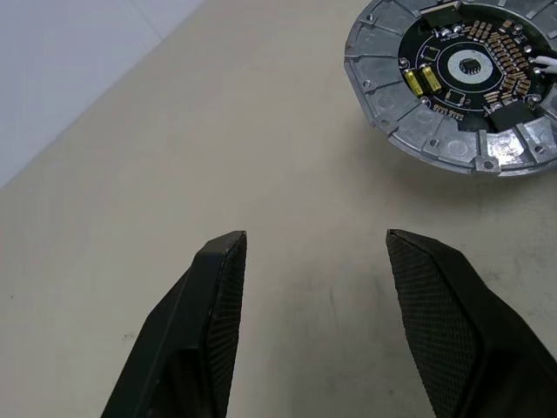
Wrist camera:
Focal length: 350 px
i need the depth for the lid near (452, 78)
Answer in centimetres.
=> 12.9 cm.
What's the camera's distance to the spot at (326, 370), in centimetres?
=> 12.8 cm, roughly.
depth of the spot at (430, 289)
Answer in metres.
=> 0.075 m or so.
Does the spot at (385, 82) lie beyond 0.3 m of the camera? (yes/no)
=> No.
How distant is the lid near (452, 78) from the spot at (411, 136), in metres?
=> Straight line: 0.032 m.
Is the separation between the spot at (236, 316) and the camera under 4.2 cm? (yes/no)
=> No.
